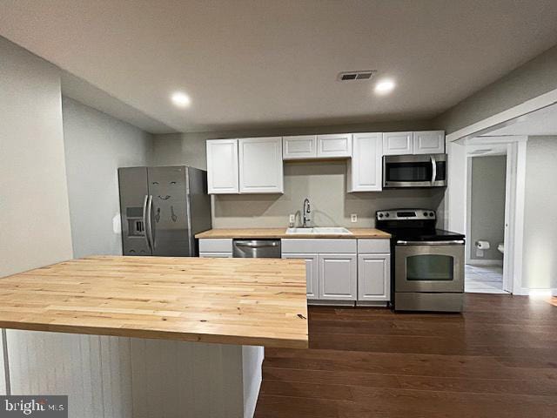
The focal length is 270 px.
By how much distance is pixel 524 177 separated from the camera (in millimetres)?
3447

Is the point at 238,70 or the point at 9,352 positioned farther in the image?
the point at 238,70

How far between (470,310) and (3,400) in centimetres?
395

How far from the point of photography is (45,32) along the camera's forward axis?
5.17ft

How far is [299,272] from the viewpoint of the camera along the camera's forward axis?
1.59 meters

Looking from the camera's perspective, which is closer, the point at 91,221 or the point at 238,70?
the point at 238,70

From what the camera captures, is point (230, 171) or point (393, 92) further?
point (230, 171)

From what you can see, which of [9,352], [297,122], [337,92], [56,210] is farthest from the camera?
[297,122]

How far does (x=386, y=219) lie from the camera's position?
11.8 ft

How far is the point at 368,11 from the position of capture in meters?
1.46

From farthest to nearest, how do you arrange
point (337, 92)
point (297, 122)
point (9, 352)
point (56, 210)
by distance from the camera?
point (297, 122)
point (337, 92)
point (56, 210)
point (9, 352)

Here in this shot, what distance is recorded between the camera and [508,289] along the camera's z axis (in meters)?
3.62

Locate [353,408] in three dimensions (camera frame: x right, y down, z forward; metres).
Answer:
(0.47, 1.26, 1.69)

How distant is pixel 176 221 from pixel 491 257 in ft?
18.5

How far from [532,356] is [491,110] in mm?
2133

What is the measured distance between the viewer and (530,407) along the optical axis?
1676 mm

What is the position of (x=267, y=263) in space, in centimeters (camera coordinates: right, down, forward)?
(-7, 37, 180)

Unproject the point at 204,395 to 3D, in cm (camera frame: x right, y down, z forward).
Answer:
(-35, 90, 129)

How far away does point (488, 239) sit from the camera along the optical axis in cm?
510

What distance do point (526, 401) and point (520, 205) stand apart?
2651 millimetres

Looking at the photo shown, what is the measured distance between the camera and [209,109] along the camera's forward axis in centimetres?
298

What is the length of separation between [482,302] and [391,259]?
133cm

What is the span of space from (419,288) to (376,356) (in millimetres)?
1157
